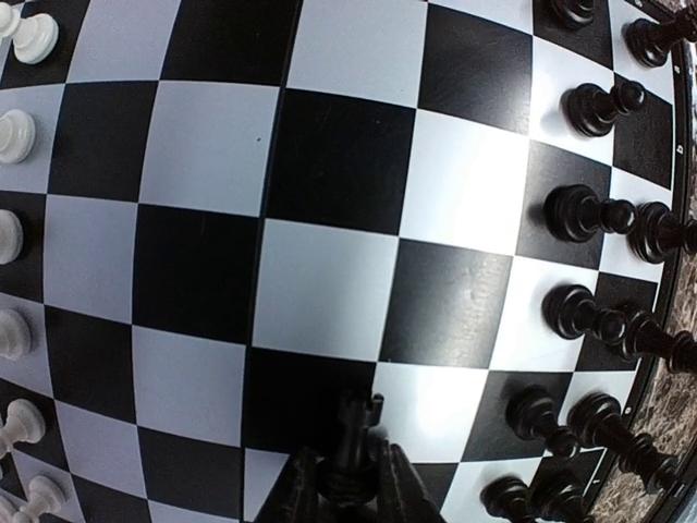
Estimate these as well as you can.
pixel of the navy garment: No navy garment in view.
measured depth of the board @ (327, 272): 8.8 cm.
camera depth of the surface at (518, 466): 10.0 cm.
